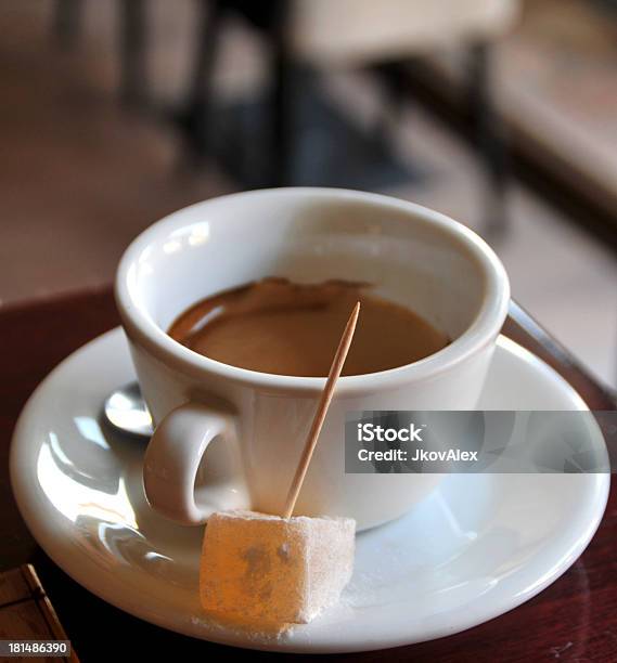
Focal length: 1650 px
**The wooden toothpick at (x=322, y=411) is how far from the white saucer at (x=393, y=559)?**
4.2 cm.

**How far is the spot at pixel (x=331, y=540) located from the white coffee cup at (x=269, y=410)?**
2.9 cm.

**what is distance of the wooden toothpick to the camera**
33.3 cm.

